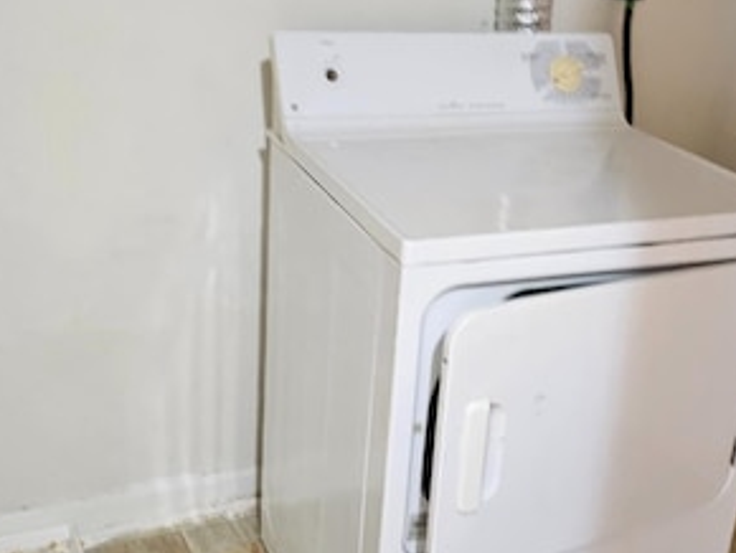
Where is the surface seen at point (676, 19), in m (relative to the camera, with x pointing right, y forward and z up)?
(0.65, 2.09, 0.54)

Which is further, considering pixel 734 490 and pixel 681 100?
pixel 681 100

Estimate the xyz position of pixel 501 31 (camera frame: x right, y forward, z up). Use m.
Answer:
(0.25, 1.86, 0.45)

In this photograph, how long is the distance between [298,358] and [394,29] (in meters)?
0.63

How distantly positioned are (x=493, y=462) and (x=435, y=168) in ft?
1.50

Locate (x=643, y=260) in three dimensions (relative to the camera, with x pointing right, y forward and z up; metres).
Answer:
(0.38, 1.39, 0.02)

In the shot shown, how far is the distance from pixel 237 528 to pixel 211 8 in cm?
100

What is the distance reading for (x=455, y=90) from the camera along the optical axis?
1766mm

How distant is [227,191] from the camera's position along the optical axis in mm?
1858

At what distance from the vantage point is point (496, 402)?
4.38ft

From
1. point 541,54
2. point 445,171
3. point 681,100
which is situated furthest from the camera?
point 681,100

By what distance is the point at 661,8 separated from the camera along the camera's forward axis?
207 centimetres

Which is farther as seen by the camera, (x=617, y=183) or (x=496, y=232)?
(x=617, y=183)

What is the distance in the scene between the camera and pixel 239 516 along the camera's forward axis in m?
2.08

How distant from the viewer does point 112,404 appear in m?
1.93

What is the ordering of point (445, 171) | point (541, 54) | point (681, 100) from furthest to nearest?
1. point (681, 100)
2. point (541, 54)
3. point (445, 171)

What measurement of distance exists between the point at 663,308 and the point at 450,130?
0.54 m

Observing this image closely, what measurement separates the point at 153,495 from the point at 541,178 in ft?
3.32

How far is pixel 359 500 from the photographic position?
146cm

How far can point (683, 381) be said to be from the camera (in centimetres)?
146

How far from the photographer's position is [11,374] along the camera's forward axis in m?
1.84

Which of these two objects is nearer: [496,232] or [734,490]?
[496,232]

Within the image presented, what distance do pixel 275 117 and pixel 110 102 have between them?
0.88ft
